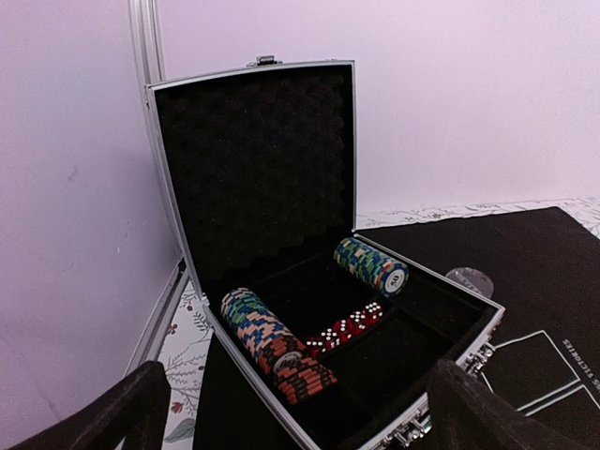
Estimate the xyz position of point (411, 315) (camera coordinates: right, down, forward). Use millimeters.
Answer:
(106, 88, 276)

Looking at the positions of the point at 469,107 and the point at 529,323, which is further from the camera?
the point at 469,107

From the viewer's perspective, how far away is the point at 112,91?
31.0 cm

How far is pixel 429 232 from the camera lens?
1.455 ft

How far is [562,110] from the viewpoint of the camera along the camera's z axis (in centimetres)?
42.5

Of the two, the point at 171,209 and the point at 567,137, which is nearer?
the point at 171,209

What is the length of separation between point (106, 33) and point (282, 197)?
0.286 metres

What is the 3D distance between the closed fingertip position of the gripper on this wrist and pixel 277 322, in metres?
0.172

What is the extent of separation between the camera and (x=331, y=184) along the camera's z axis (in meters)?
0.356

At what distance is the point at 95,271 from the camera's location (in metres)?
0.273

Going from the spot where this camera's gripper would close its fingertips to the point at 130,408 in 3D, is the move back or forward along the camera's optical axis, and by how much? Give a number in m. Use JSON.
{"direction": "back", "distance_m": 0.025}

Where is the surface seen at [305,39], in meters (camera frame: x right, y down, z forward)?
(0.011, -0.252, 0.397)

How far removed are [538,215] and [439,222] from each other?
206mm

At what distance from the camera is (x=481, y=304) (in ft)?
0.839

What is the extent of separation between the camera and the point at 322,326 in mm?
299

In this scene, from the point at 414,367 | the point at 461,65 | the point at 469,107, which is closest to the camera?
the point at 414,367

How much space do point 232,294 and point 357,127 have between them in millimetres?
302

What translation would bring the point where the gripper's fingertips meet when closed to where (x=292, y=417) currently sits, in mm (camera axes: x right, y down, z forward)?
(-4, 79, 91)

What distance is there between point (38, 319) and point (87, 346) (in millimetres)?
69

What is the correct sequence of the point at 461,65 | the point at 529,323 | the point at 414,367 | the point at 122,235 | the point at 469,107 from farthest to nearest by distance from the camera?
the point at 469,107
the point at 461,65
the point at 122,235
the point at 529,323
the point at 414,367

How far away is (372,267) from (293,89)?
19.2 centimetres

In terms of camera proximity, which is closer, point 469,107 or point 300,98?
point 300,98

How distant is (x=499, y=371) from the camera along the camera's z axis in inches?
8.83

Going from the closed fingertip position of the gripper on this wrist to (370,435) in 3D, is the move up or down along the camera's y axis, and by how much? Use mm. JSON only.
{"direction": "down", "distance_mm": 80}

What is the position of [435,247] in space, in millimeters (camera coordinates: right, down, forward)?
(189, 36, 410)

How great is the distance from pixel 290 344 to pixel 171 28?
0.439 m

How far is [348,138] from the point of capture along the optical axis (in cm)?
33.7
